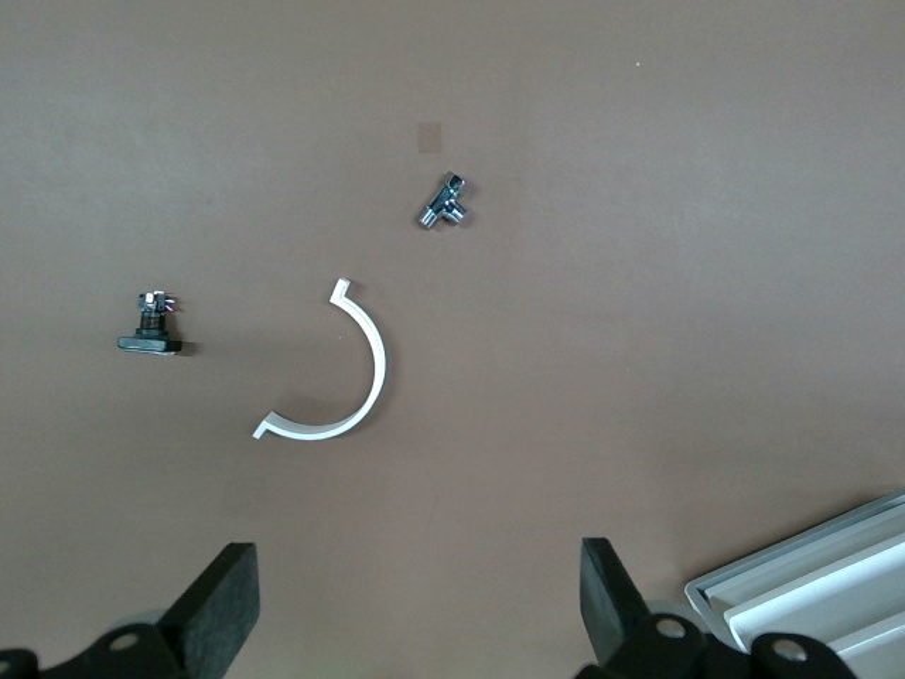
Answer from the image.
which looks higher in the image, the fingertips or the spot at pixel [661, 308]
the spot at pixel [661, 308]
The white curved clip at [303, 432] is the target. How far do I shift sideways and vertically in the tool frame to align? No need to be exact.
left 15 centimetres; down 7 centimetres
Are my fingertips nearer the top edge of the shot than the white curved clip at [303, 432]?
no
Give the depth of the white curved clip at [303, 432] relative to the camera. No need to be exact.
around 59 centimetres
